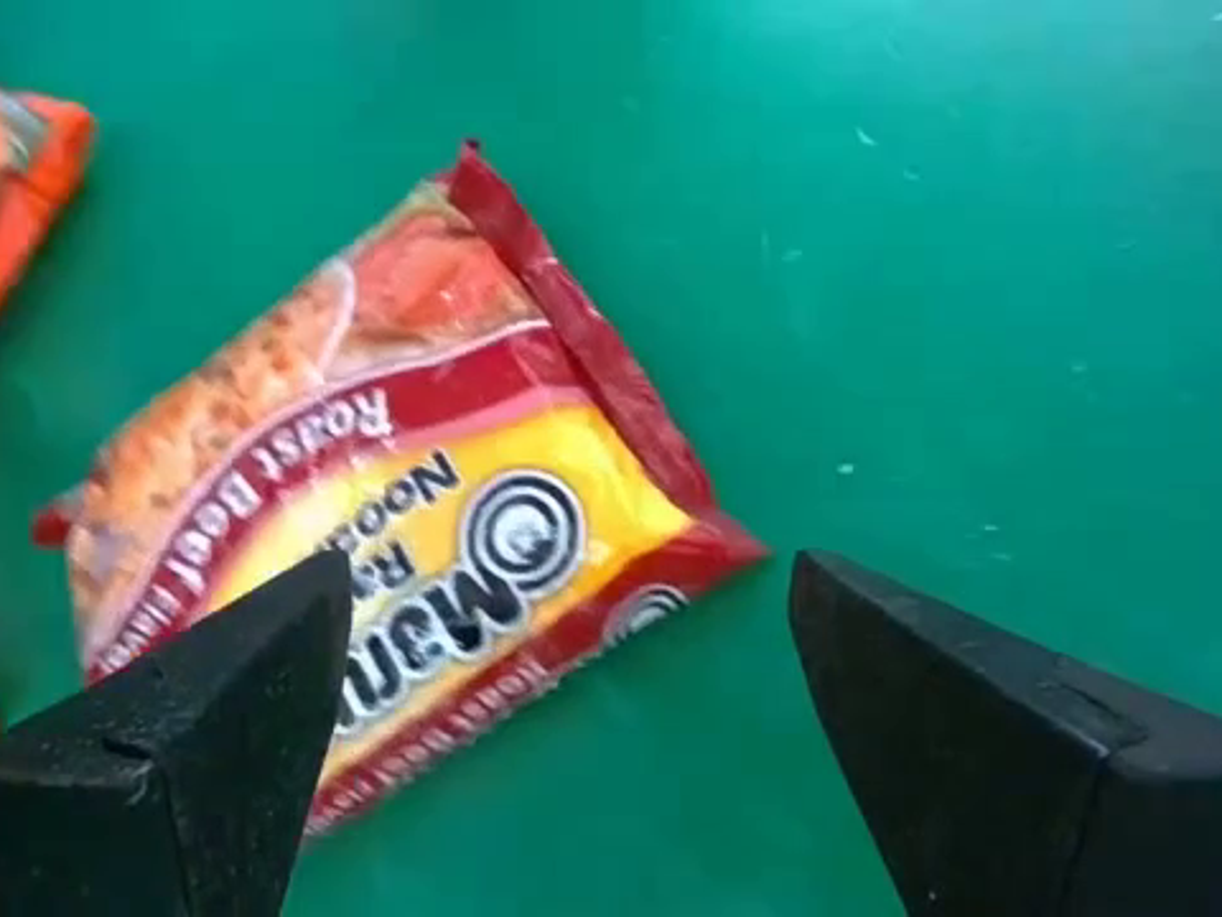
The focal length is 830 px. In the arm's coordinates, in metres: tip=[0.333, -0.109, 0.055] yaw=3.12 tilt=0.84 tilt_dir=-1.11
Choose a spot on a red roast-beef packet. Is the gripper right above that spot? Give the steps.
Red roast-beef packet: at (390, 485)
Spot straight below the gripper: (703, 652)
Offset right in the image: about -0.051 m
Offset up in the image: about 0.032 m
Image right, in the arm's axes = (cos(yaw), sin(yaw)) = (cos(3.12), sin(3.12)) = (-1.000, 0.022)
Image up, in the arm's axes = (-sin(yaw), cos(yaw)) = (-0.022, -1.000)
Move = offset right * image right + offset up * image up = -0.051 * (-1.000, 0.022) + 0.032 * (-0.022, -1.000) = (0.050, -0.033) m
Goal = tip + move = (0.333, -0.109) + (0.050, -0.033) = (0.383, -0.142) m
Length of the move = sqrt(0.050^2 + (-0.033)^2) = 0.060 m
Lined up (within 0.02 m)? 0.060 >= 0.02, so no
